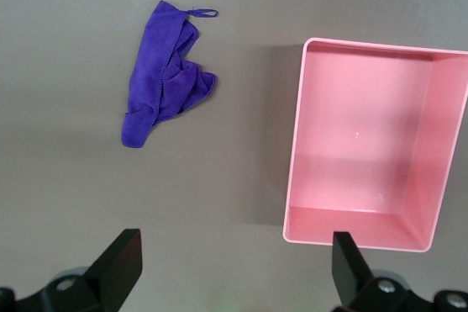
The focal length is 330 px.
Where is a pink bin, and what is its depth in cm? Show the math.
Location: (378, 119)
Edges: (294, 137), (452, 155)
Size in the image = √((452 − 294)² + (155 − 137)²) = 159 px
True size ≈ 24.7 cm
Distance = focal length × true size ÷ size in the image = 330 × 24.7 ÷ 159 = 51.3 cm
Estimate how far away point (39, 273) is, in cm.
66.7
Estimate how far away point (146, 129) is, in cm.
56.9
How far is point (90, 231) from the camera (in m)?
0.64
